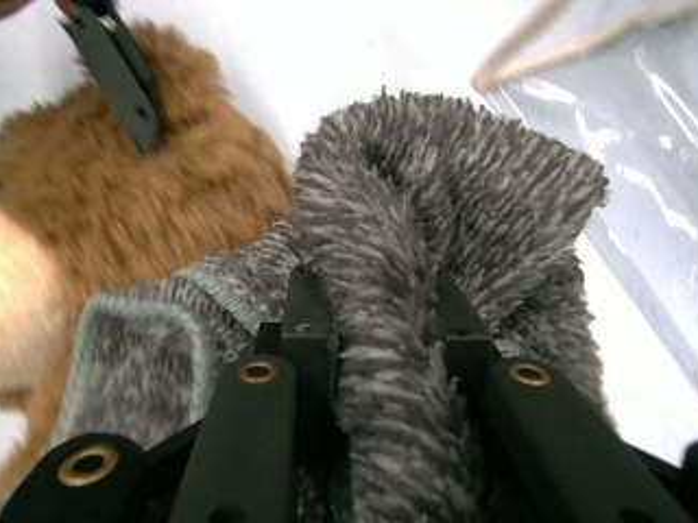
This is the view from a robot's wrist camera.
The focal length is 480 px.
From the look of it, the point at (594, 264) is 9.5 inches from the camera.
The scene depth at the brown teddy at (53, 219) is 4.9 inches.
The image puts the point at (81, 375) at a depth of 3.6 inches.
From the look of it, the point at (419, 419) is 2.7 inches from the camera.
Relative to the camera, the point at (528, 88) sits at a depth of 11.4 inches.
